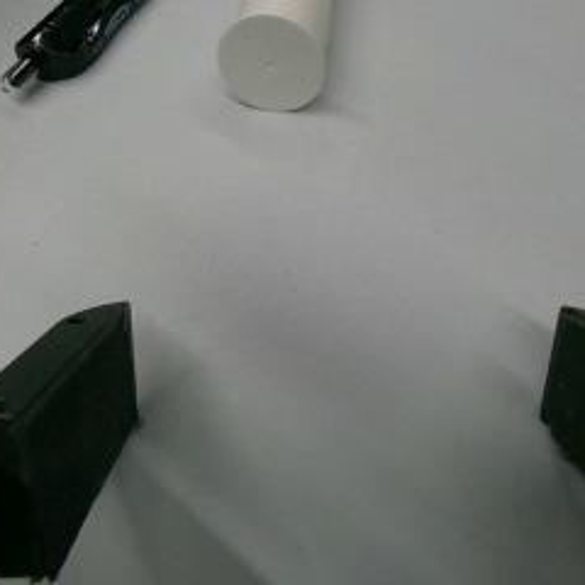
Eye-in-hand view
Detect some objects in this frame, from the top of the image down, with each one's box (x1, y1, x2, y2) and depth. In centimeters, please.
1. white cylinder: [219, 0, 332, 112]; 12.5 cm
2. black pen: [2, 0, 146, 93]; 14.4 cm

